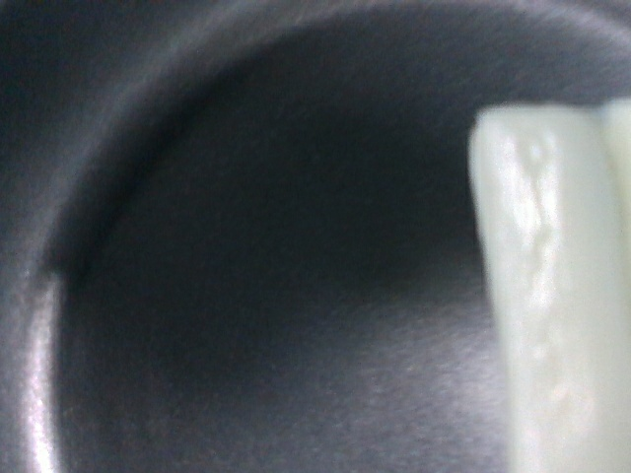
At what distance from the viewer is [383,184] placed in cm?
13.5

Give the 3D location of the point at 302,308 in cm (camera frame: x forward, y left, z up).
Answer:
(13.5, 0.3, -1.6)

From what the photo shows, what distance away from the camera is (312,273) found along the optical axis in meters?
0.135

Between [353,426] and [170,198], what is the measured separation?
6.6cm

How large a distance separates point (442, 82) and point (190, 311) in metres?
0.076

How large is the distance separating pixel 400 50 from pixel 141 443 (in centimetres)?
10.5

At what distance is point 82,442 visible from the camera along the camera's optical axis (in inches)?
5.33

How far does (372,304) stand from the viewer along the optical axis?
0.442ft

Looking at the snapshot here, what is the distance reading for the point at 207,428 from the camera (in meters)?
0.135

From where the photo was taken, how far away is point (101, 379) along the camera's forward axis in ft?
0.444

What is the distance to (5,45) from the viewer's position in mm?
124

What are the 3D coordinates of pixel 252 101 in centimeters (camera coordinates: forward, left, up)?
(13.6, 1.4, 3.1)

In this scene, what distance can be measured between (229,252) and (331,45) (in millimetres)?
52

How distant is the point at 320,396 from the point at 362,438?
0.042ft

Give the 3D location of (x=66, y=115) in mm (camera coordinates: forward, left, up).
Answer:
(131, 54, 26)

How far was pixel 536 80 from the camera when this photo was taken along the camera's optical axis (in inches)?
5.27

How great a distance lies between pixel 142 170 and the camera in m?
0.136

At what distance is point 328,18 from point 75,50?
55mm
